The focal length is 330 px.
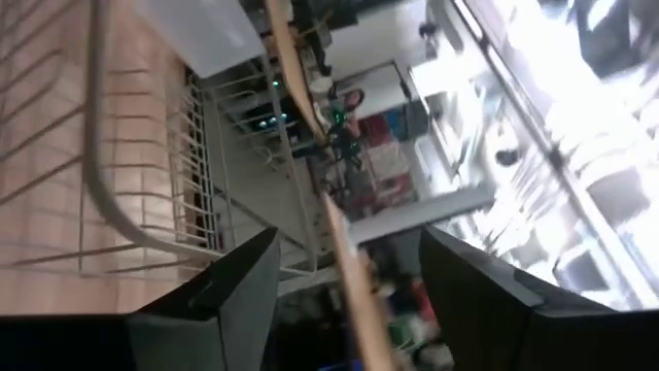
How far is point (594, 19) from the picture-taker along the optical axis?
2572 mm

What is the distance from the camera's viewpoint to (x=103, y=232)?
0.301m

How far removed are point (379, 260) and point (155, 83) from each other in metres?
2.562

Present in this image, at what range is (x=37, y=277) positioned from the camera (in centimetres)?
23.5

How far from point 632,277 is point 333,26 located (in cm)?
373.4

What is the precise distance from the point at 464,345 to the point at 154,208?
378 millimetres

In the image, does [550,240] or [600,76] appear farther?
[550,240]

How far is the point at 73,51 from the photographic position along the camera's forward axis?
337 millimetres

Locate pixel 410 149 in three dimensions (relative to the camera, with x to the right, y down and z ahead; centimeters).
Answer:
(114.8, -46.5, 466.2)

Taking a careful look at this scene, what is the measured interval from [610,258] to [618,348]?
3.626 metres

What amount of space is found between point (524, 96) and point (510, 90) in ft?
0.497

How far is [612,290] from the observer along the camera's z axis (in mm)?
2873

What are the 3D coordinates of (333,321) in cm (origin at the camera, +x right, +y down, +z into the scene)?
(3.5, 86.3, 210.4)

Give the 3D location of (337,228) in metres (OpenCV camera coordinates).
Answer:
(0.054, 0.252, 1.899)

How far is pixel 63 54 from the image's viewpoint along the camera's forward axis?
324 millimetres

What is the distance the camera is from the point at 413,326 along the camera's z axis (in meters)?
2.246

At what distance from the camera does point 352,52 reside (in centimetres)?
430.0

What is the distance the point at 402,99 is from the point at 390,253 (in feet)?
8.183

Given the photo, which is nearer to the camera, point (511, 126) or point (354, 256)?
point (354, 256)

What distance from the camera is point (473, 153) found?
4.530 meters

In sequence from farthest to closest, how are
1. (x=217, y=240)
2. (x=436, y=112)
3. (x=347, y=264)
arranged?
(x=436, y=112) → (x=347, y=264) → (x=217, y=240)

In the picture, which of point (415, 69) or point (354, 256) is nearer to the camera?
point (354, 256)

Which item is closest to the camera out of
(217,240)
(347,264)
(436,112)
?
(217,240)
